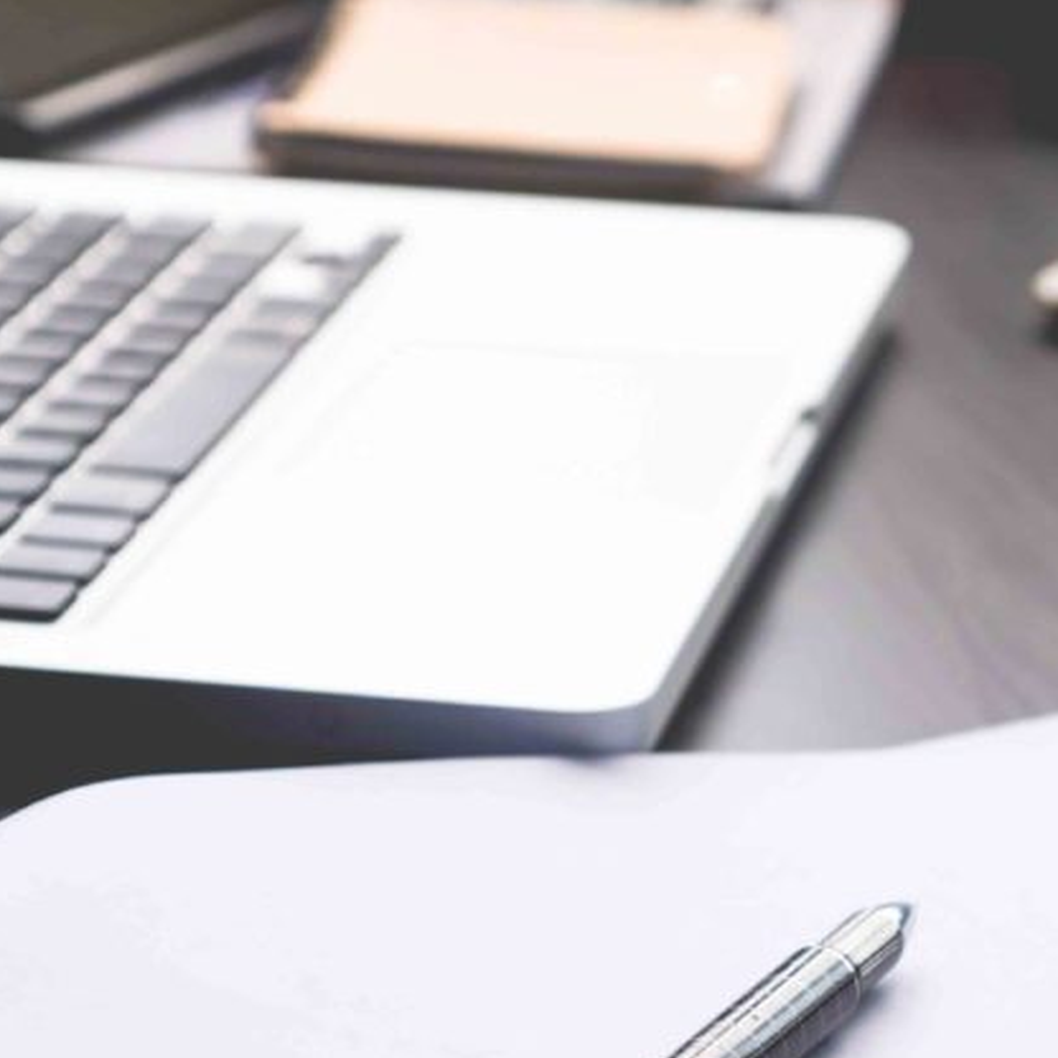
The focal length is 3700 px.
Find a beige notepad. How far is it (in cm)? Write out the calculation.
Pixel: (535, 85)
Opposite edges: (273, 103), (792, 85)
Apparent span = sqrt((792 - 273)**2 + (103 - 85)**2) = 519 px
True span ~ 12.2 cm
Distance = focal length * true span / apparent span = 3700 * 12.2 / 519 = 87.0 cm
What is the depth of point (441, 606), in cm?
64.2
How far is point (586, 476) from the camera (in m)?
0.68
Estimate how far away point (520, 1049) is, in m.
0.56
